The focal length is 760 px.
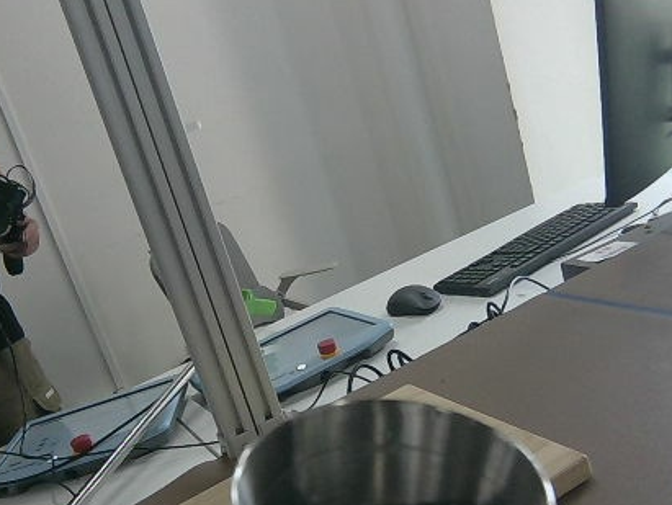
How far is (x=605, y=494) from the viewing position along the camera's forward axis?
1.682ft

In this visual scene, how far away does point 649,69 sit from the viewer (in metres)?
1.107

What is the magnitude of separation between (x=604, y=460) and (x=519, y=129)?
2019 millimetres

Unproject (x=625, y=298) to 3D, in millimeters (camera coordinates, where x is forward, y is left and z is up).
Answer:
(833, -315, -50)

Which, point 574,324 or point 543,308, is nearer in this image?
point 574,324

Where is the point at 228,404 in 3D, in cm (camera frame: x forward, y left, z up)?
(71.2, 10.3, -14.4)

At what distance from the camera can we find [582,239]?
4.562 feet

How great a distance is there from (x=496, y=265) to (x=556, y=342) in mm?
603

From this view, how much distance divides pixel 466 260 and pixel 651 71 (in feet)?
1.704

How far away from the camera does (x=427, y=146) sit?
8.834 feet

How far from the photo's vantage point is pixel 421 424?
201 mm

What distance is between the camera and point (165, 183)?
0.676 m

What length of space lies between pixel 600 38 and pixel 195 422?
76.9 cm

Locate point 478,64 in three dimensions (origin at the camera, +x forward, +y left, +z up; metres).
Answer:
(2.491, -0.453, 0.598)

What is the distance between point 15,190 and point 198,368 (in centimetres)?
65.5

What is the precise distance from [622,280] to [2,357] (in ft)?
4.043

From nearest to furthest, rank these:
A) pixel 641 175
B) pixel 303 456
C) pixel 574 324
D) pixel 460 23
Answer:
pixel 303 456
pixel 574 324
pixel 641 175
pixel 460 23

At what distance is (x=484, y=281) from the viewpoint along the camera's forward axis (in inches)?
51.04

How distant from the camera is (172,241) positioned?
68.2cm

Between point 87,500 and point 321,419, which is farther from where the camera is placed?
point 87,500

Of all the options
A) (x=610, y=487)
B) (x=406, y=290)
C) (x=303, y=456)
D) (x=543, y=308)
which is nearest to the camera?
(x=303, y=456)

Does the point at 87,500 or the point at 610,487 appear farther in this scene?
the point at 87,500

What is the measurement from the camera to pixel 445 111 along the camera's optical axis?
2638 millimetres
